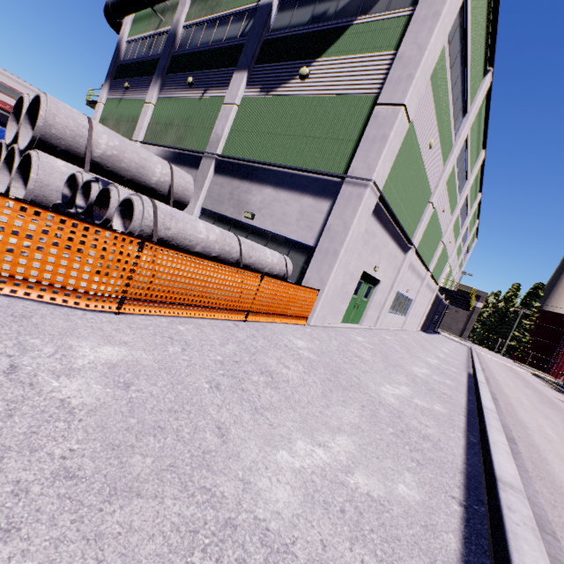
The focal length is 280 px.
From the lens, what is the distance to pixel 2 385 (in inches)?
95.7

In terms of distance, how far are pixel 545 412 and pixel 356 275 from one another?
33.3ft

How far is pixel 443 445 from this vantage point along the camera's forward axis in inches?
208

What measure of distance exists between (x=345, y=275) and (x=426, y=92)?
7.20 m

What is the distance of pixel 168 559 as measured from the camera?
1856 mm

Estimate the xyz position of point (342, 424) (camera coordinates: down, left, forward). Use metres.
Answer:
(2.27, -0.96, 4.49)

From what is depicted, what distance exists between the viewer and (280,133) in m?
11.7

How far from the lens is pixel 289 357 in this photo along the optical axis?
229 inches

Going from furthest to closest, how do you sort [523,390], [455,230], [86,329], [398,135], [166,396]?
[455,230] → [523,390] → [398,135] → [86,329] → [166,396]

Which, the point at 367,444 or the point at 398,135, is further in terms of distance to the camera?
the point at 398,135

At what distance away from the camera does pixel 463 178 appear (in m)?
20.8

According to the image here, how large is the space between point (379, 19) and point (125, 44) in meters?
21.8

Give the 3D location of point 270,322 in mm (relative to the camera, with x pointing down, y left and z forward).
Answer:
(1128, 303, 7766)

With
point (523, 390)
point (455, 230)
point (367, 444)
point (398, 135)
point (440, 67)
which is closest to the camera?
point (367, 444)

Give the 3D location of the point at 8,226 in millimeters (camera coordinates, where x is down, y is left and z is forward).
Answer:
(-660, 3280, 3381)

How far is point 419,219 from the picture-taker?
50.4ft

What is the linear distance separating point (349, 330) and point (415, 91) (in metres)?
8.77

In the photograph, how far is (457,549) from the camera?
2.94m

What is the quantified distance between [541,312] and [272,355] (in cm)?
7716

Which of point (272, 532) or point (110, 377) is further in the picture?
point (110, 377)

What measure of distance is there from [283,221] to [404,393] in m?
7.08

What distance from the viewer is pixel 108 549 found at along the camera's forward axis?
1.78 metres
